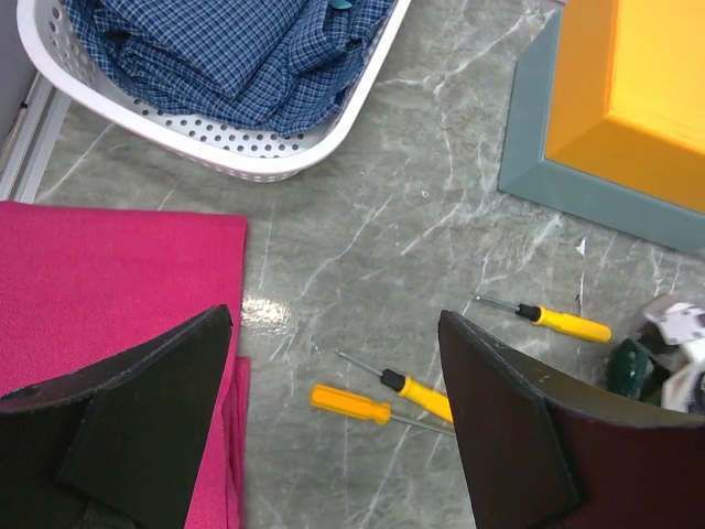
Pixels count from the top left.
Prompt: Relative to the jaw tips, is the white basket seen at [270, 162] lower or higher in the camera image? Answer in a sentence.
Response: In the camera image, the white basket seen at [270, 162] appears higher than the jaw tips.

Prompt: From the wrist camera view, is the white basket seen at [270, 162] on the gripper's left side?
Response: Yep

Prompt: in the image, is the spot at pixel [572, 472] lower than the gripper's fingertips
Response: Yep.

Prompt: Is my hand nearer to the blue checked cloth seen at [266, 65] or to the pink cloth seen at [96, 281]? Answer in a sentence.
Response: The pink cloth is the closer one.

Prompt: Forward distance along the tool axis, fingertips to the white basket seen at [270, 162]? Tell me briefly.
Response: Close to 16.3 cm.

